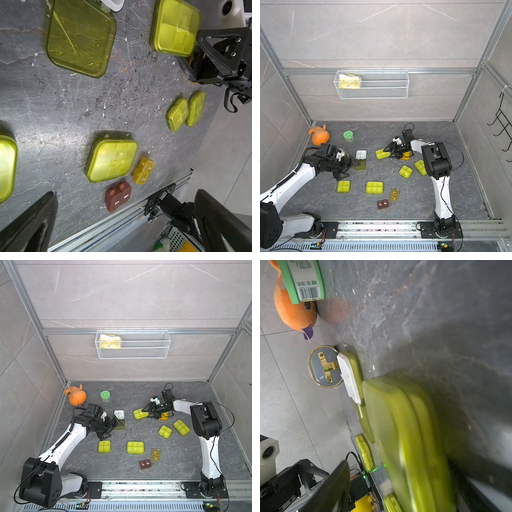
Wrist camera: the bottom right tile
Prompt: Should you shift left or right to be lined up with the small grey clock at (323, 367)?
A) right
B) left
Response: B)

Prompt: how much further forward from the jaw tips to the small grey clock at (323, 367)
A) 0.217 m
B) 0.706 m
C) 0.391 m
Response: A)

